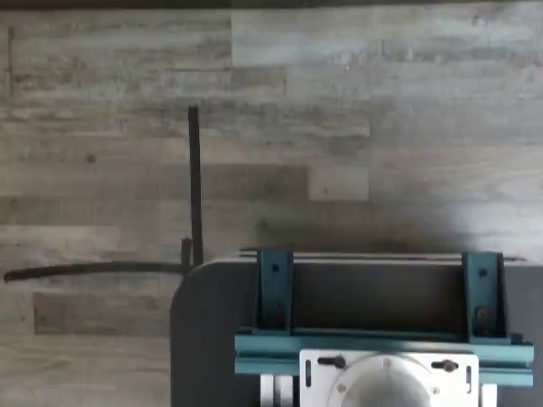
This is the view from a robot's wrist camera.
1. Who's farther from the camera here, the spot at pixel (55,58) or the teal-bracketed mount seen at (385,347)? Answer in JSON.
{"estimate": "spot at pixel (55,58)"}
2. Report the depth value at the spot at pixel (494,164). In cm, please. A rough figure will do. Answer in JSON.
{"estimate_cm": 94}
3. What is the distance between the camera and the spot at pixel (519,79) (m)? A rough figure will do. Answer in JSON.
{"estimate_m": 0.93}
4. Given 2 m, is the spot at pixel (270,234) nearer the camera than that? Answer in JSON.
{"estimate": true}
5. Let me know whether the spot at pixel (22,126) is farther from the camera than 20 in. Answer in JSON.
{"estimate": true}
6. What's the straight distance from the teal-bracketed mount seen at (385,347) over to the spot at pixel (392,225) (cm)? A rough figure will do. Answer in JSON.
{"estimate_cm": 41}
